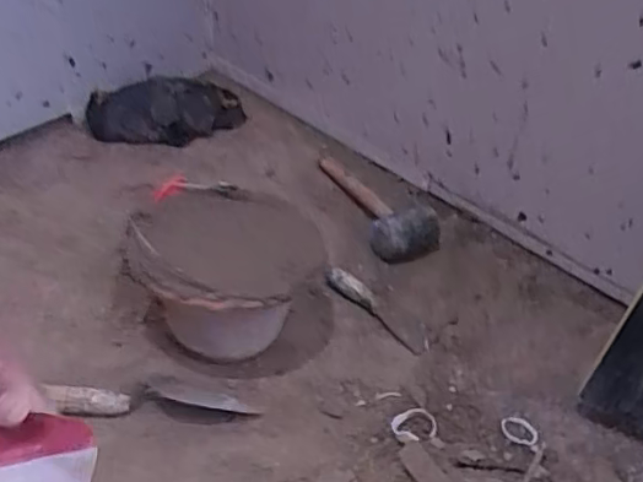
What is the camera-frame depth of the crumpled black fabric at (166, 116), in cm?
137.1
